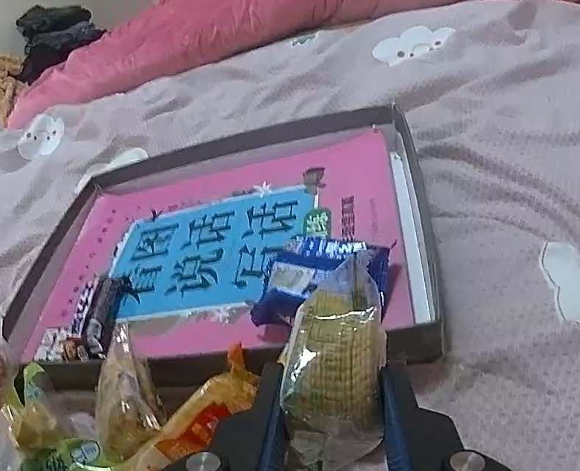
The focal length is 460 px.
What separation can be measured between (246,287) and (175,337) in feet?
0.180

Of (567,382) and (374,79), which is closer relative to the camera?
(567,382)

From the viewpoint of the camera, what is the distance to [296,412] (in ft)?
0.337

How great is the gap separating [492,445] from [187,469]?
0.452 ft

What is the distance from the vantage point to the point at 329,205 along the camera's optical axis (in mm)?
323

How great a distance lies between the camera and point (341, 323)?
0.112 meters

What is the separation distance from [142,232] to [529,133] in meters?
0.318

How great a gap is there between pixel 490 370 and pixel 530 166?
0.163 m

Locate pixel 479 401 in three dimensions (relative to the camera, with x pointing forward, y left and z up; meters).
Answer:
(0.175, -0.081, -0.072)

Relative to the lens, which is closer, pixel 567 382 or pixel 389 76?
pixel 567 382

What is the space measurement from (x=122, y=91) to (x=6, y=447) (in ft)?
2.177

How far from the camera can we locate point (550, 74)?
352mm

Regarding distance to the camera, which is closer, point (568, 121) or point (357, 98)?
point (568, 121)

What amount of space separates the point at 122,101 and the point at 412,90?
42.0 centimetres

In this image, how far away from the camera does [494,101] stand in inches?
13.16

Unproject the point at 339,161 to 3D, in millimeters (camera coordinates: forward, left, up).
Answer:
(358, -39, 59)

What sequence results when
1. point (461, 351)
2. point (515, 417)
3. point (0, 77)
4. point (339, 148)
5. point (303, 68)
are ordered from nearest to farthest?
point (515, 417) < point (461, 351) < point (339, 148) < point (303, 68) < point (0, 77)

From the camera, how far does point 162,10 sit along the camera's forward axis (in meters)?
0.989

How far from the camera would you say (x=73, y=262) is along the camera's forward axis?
370mm

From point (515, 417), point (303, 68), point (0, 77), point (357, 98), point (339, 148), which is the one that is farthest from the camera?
point (0, 77)

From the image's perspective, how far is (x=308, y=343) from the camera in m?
0.109

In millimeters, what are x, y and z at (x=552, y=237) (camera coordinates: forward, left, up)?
(242, -158, 0)

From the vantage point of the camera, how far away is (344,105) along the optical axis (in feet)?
1.361
